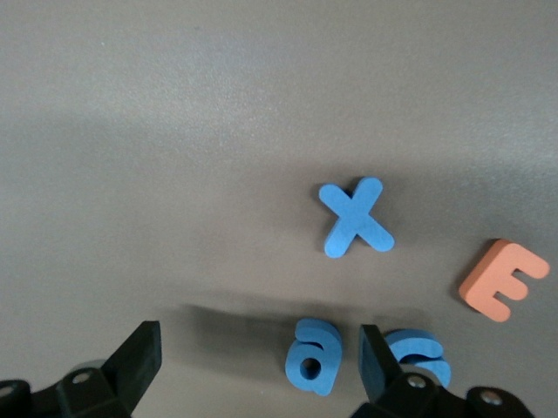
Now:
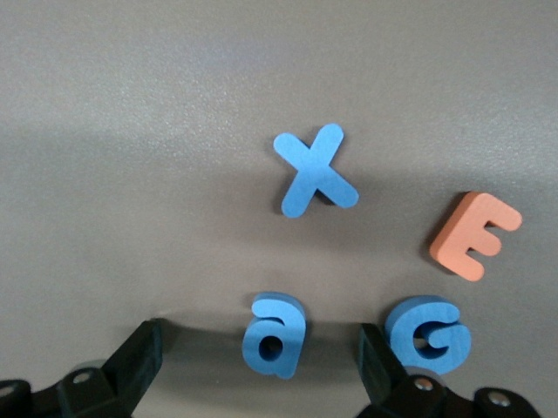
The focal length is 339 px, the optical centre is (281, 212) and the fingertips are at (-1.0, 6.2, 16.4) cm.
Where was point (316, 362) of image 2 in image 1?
[349, 383]
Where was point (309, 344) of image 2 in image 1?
[344, 367]
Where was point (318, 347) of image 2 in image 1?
[351, 370]
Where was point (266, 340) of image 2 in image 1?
[307, 361]
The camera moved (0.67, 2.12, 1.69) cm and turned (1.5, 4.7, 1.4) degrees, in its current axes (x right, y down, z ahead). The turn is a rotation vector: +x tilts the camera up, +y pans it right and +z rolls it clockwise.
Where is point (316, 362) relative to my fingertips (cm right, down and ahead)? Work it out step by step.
Same point in image 1: (349, 383)
Lens distortion: small
Corrected for the turn = (349, 383) rotated by (-1.5, -4.7, -1.4) degrees = (325, 390)
Parallax in y = 390 - 362 = 28 px
Pixels from centre = 390 - 212 = 178 px
Depth = (focal length × move down - pixels from centre × move ahead) / parallax = (339 × 2.12 - 178 × 1.69) / 28 = (718.68 - 300.82) / 28 = 417.86 / 28 = 14.9 cm
Right of the camera = (x - centre x) × depth / focal length = (316 - 281) × 14.9 / 339 = 1.5 cm
Down from the camera = (y - centre y) × depth / focal length = (362 - 212) × 14.9 / 339 = 6.6 cm
From the fingertips = (right, down, depth) - fingertips = (1.5, 6.6, 14.9) - (-1.0, 6.2, 16.4) = (2.5, 0.4, -1.5) cm
If I closed now, would that point be between the fingertips? maybe
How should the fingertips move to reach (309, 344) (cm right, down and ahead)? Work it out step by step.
Same point in image 1: (344, 367)
Lens distortion: small
Corrected for the turn = (344, 367) rotated by (-1.5, -4.7, -1.4) degrees = (320, 375)
Parallax in y = 375 - 344 = 31 px
Pixels from centre = 375 - 212 = 163 px
Depth = (focal length × move down - pixels from centre × move ahead) / parallax = (339 × 2.12 - 163 × 1.69) / 31 = (718.68 - 275.47) / 31 = 443.21 / 31 = 14.3 cm
Right of the camera = (x - centre x) × depth / focal length = (309 - 281) × 14.3 / 339 = 1.2 cm
Down from the camera = (y - centre y) × depth / focal length = (344 - 212) × 14.3 / 339 = 5.6 cm
From the fingertips = (right, down, depth) - fingertips = (1.2, 5.6, 14.3) - (-1.0, 6.2, 16.4) = (2.2, -0.6, -2.1) cm
If I closed now, would that point be between the fingertips? maybe
